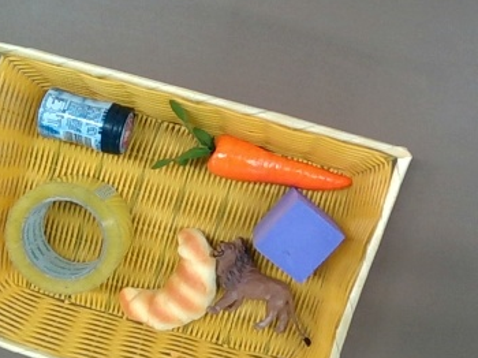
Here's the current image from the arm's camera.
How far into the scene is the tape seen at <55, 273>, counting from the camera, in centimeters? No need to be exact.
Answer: ~52 cm
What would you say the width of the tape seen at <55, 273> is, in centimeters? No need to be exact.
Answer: ~12 cm
